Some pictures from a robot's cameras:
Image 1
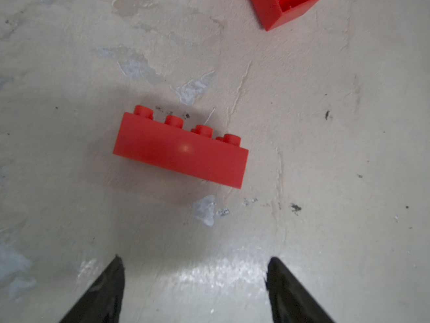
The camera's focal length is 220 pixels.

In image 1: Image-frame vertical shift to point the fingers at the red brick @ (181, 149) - Up.
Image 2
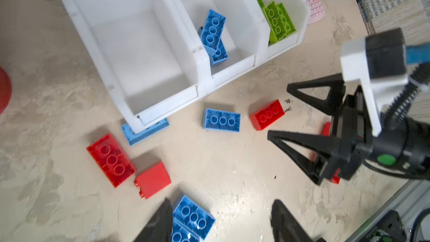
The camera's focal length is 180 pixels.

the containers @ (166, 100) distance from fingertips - 19.2cm.
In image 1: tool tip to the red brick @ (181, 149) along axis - 3.1cm.
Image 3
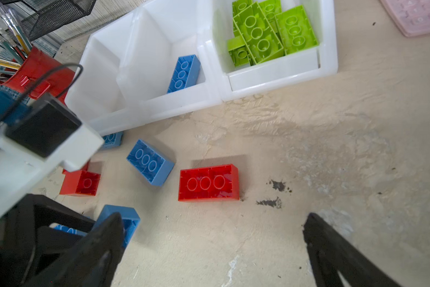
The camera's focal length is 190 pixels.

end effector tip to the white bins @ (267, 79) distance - 14.9cm.
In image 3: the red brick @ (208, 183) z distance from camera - 20.0cm.
